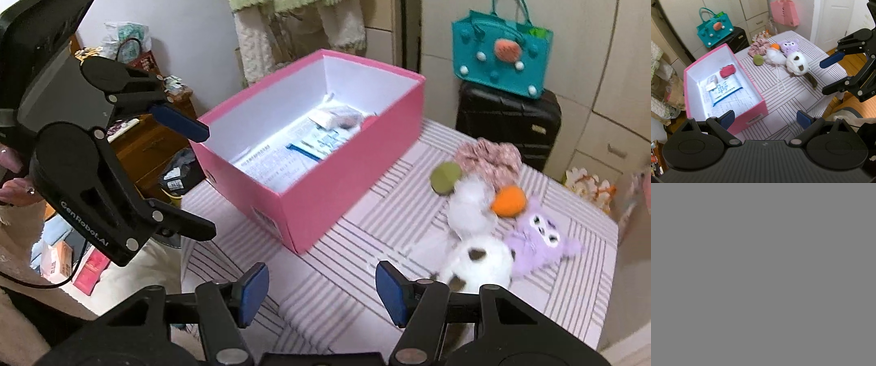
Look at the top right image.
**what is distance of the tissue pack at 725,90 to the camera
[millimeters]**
357 millimeters

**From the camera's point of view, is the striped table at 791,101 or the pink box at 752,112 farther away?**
the striped table

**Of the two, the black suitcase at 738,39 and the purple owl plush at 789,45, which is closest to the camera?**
the purple owl plush

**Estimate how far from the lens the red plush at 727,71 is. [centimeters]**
38.0 centimeters

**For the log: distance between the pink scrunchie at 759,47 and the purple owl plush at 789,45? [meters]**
0.130 meters

